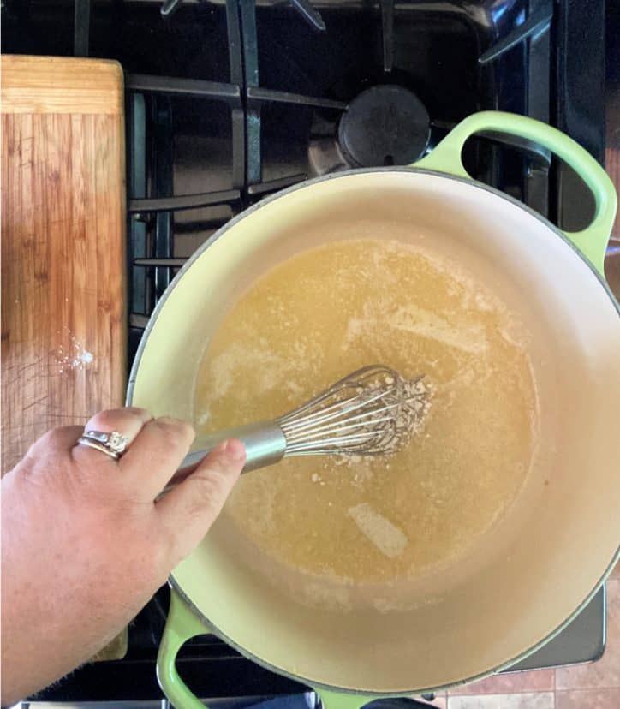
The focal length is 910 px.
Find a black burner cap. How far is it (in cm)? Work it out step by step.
Pixel: (384, 128)
Edges: (340, 143), (427, 112)
Size in the image = sqrt((427 - 340)^2 + (143 - 112)^2) = 92 px
Real size: about 5.7 cm
Distance from the camera = focal length * real size / size in the image = 910 * 5.7 / 92 = 56.4 cm
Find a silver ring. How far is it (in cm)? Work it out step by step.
Pixel: (105, 442)
Edges: (81, 437), (126, 446)
Size in the image = sqrt((126 - 81)^2 + (446 - 437)^2) = 46 px
Real size: about 2.1 cm
Distance from the camera = focal length * real size / size in the image = 910 * 2.1 / 46 = 41.5 cm
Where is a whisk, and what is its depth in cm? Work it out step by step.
Pixel: (333, 421)
Edges: (166, 488), (428, 396)
Size in the image = sqrt((428 - 166)^2 + (488 - 396)^2) = 278 px
Real size: about 17.4 cm
Distance from the camera = focal length * real size / size in the image = 910 * 17.4 / 278 = 57.0 cm
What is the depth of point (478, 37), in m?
0.59
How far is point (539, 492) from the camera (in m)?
0.61
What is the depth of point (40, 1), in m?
0.57
